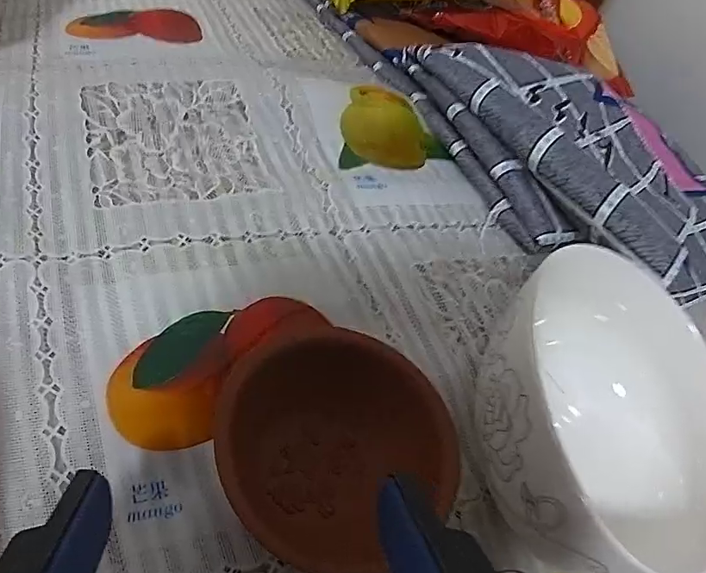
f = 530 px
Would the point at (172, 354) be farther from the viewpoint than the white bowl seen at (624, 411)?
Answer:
no
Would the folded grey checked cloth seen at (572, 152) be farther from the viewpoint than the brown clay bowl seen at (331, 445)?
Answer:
yes
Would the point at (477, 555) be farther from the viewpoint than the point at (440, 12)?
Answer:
no
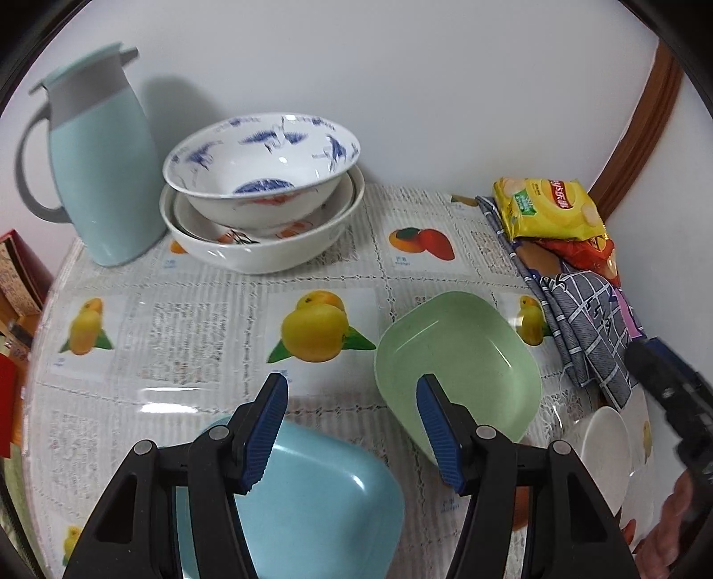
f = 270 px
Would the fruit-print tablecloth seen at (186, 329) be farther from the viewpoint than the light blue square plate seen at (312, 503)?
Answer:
yes
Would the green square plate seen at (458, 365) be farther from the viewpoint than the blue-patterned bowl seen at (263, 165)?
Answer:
no
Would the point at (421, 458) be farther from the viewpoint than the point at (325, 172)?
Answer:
no
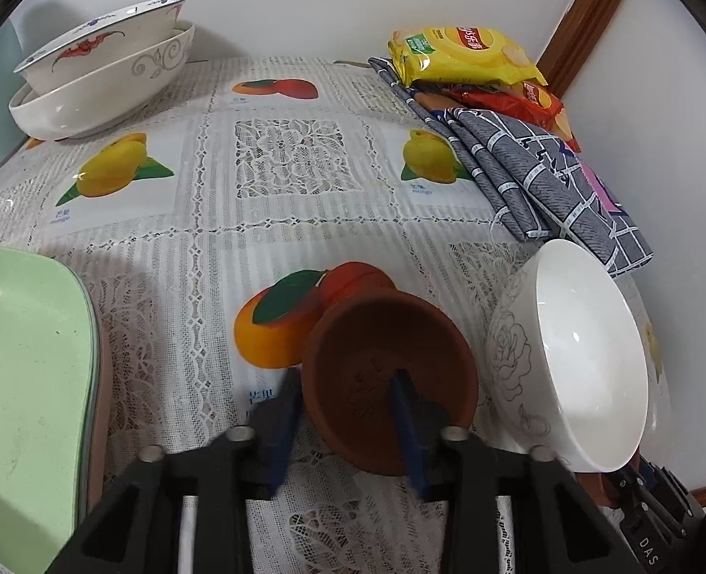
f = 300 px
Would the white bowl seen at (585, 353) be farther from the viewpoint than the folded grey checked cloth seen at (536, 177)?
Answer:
no
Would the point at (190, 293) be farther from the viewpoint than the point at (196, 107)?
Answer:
no
